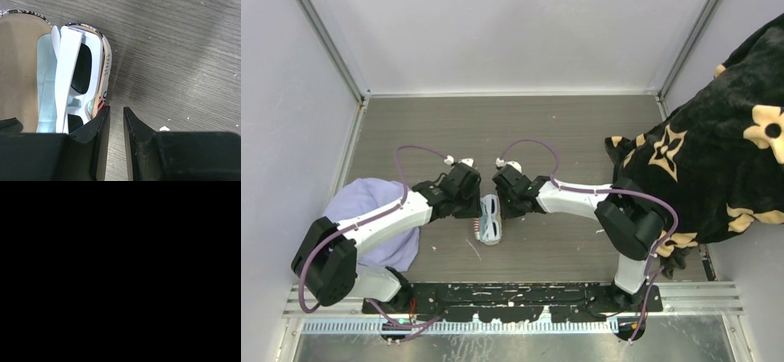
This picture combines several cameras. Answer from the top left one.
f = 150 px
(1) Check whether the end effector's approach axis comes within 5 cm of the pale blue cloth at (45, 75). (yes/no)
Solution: no
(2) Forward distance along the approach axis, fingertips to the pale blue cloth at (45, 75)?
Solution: 1.7 cm
